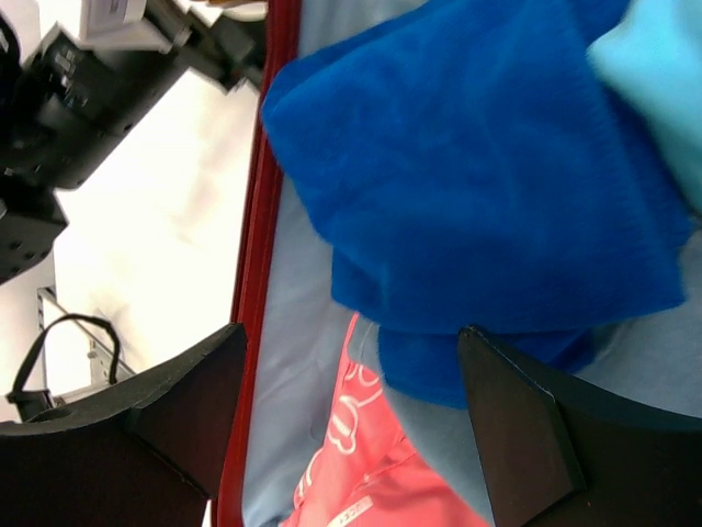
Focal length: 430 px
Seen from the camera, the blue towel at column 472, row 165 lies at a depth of 16.2 cm.
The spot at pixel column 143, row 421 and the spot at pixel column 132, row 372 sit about 61.5 cm from each other.
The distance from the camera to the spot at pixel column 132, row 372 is 60.9 cm.
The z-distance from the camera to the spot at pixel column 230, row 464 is 28.2 cm.
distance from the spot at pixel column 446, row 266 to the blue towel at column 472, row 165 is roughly 3.9 cm
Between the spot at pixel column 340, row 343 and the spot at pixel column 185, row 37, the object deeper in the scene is the spot at pixel column 340, row 343.
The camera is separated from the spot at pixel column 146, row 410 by 7.9 cm.
